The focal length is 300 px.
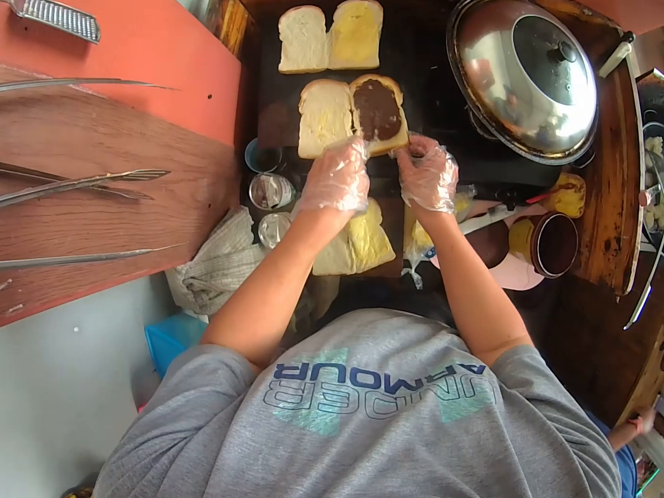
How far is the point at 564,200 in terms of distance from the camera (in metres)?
0.543

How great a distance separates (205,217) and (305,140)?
0.217m

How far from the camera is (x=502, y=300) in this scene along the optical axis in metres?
0.365

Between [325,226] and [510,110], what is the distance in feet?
1.146

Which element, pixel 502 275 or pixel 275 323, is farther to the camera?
pixel 502 275

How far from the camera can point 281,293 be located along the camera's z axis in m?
0.362

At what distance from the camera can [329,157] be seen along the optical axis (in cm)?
37.0

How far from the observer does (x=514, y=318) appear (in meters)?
0.351

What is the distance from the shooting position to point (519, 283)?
61.3 centimetres

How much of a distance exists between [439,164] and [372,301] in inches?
11.93

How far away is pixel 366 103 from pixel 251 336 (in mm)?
405

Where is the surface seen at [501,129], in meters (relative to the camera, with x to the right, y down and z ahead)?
(0.255, -0.180, 0.370)

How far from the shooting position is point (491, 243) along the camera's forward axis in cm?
59.0

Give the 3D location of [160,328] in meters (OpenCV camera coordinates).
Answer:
(-0.338, 0.156, 0.502)

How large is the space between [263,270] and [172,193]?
0.594 feet

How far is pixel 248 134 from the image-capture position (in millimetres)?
583

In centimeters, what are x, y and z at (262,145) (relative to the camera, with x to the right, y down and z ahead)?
(-12.7, -18.8, 51.1)

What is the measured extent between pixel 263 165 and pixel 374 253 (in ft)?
1.055

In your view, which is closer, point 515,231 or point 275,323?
point 275,323

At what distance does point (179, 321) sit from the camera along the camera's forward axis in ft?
1.752
